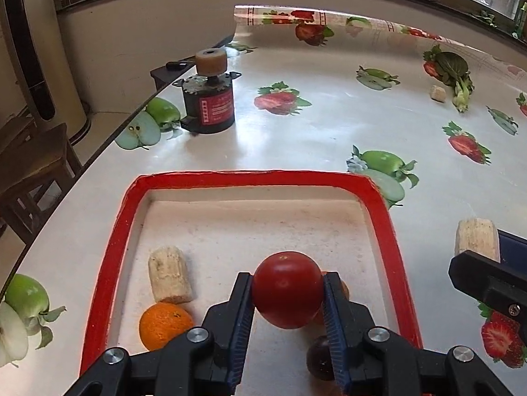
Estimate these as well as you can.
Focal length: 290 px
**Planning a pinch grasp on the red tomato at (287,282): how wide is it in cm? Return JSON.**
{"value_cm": 2.8}

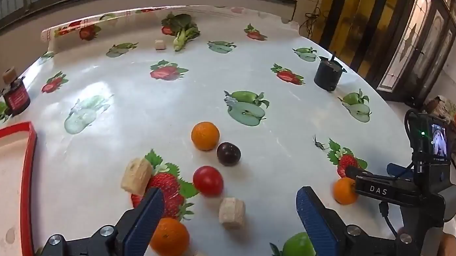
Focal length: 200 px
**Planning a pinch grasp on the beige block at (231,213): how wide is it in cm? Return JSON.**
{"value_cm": 2.4}

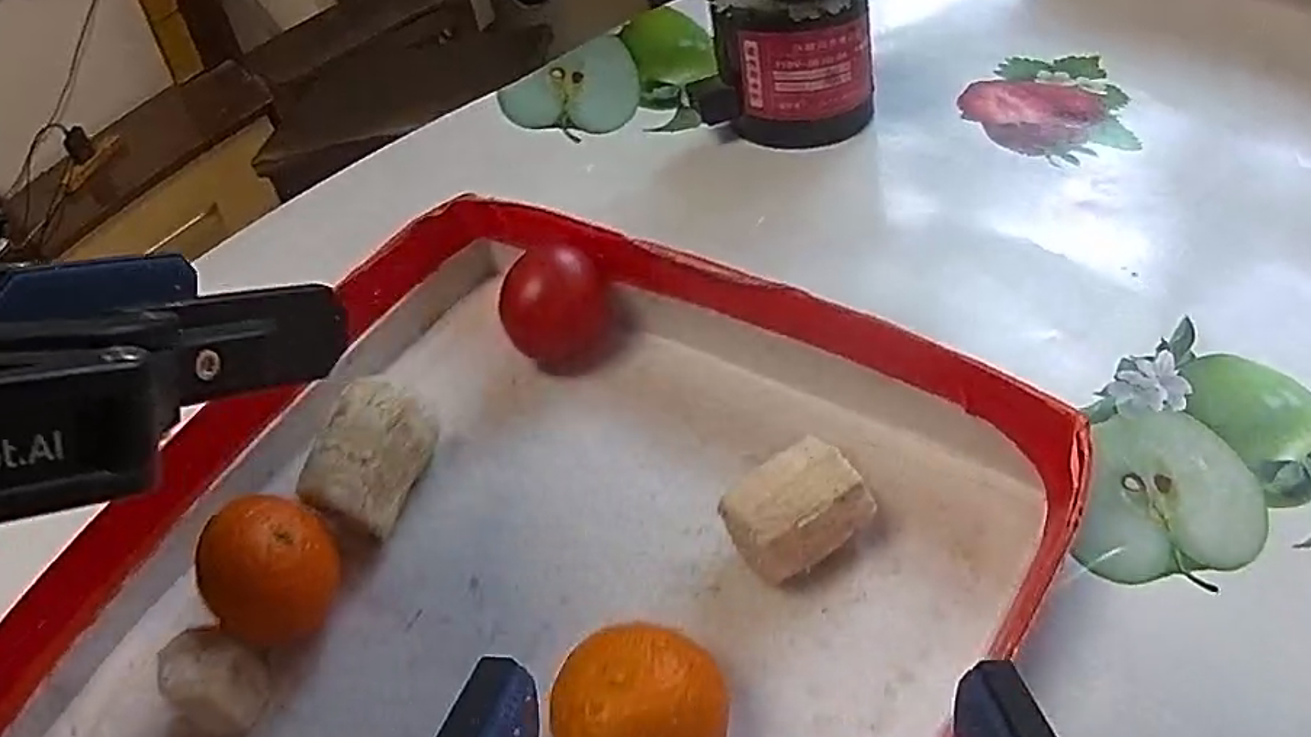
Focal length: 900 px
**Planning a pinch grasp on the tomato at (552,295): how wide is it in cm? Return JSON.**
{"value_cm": 2.9}

